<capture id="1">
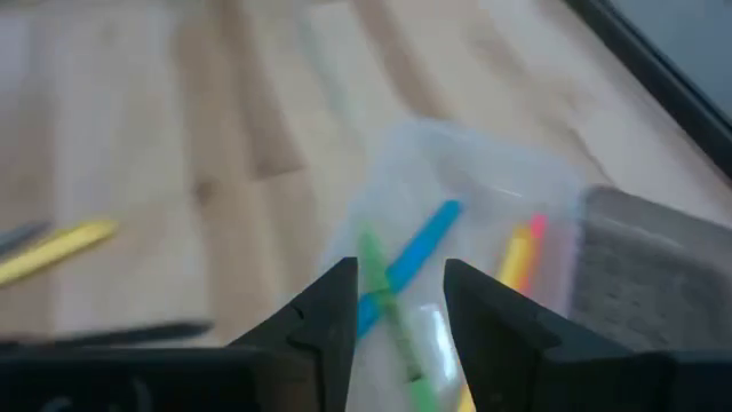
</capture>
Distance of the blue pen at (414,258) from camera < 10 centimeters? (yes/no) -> no
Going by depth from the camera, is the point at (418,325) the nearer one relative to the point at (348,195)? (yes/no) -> yes
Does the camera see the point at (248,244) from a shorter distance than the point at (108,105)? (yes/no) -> yes
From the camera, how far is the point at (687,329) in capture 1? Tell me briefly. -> Maybe 23.1 centimeters.
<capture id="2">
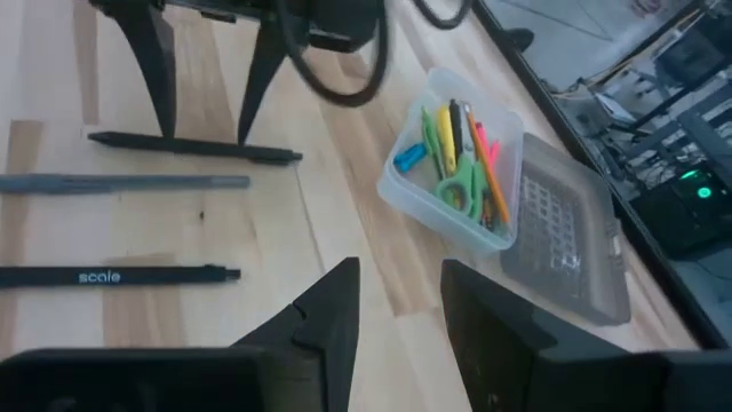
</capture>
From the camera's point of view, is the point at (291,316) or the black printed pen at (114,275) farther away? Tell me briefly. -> Looks like the black printed pen at (114,275).
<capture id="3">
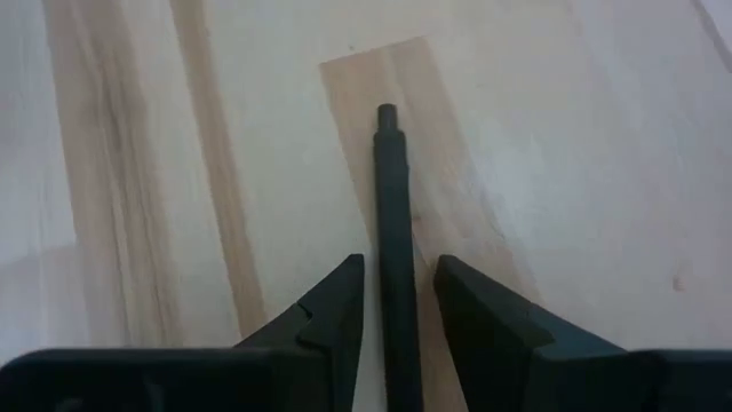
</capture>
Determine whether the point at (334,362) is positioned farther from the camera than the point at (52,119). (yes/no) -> no
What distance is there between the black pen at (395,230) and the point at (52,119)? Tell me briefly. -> Just about 10.2 centimeters.
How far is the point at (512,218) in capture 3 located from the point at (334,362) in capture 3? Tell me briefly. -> Around 6.3 centimeters, point to point.
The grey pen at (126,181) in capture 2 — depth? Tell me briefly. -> Estimated at 23.9 centimeters.
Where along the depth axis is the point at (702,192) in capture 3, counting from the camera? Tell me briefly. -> Estimated at 10.2 centimeters.
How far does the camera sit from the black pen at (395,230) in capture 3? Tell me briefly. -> 9.5 centimeters.
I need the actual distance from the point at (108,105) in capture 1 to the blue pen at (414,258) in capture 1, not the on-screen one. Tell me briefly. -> Straight line: 26.6 centimeters.
